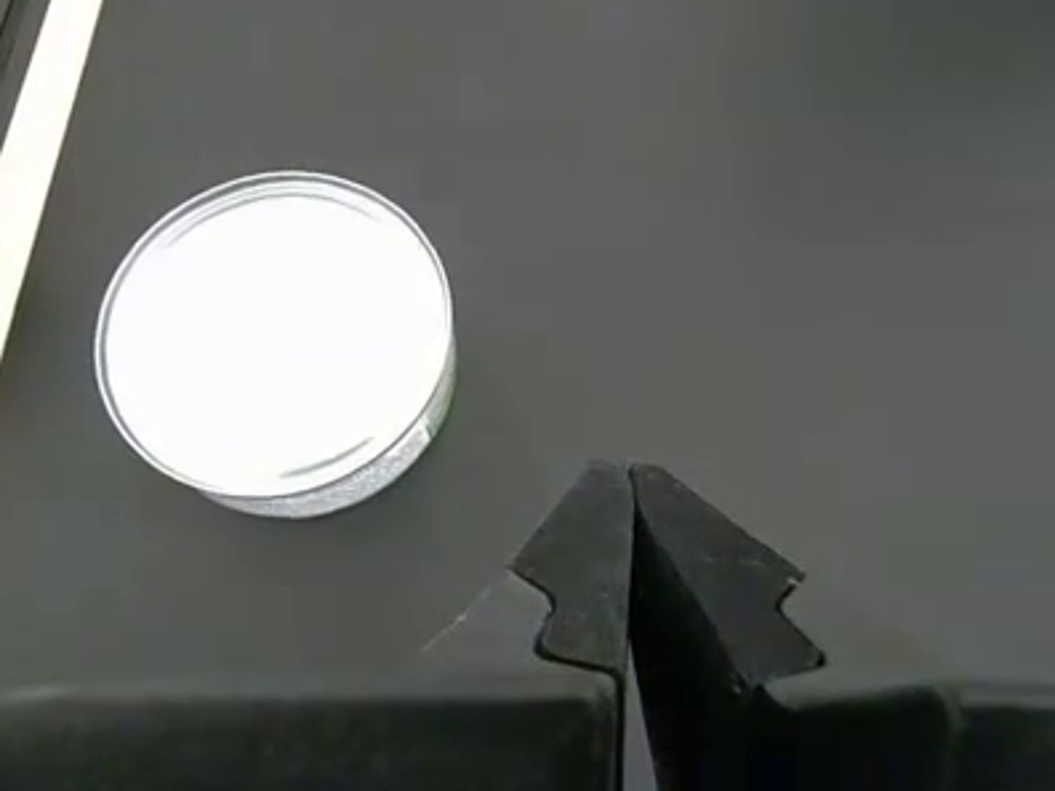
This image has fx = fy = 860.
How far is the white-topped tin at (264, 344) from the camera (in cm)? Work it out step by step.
Physical span ≈ 8.5 cm
Endpoints: (97, 344), (454, 344)
Span in the image = 454 − 97 = 357 px
Depth = focal length × physical span / span in the image = 860 × 8.5 / 357 = 20.5 cm
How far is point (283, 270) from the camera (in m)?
0.213
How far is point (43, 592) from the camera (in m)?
0.212
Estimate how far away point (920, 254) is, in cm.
26.0
